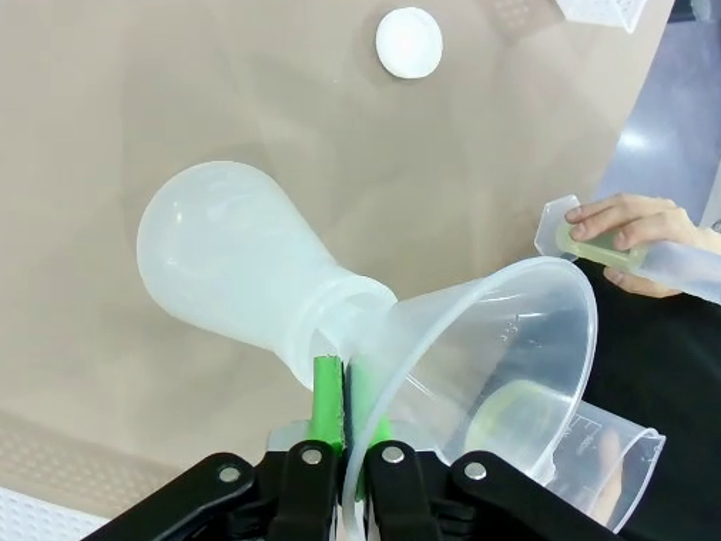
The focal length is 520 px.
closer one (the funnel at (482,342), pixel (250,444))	the funnel at (482,342)
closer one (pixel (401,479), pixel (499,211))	pixel (401,479)
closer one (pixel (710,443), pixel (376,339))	pixel (376,339)
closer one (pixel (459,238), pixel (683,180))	pixel (459,238)
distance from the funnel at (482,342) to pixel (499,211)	31.5 cm
